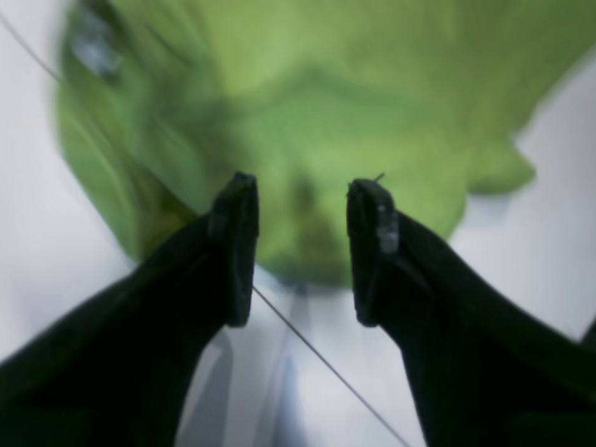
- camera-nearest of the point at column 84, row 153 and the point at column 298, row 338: the point at column 84, row 153
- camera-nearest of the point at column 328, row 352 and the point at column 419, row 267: the point at column 419, row 267
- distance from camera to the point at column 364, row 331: 0.200 meters
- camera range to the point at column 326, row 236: 0.195 meters
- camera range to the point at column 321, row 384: 0.192 meters
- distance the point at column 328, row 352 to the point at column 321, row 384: 0.018 meters
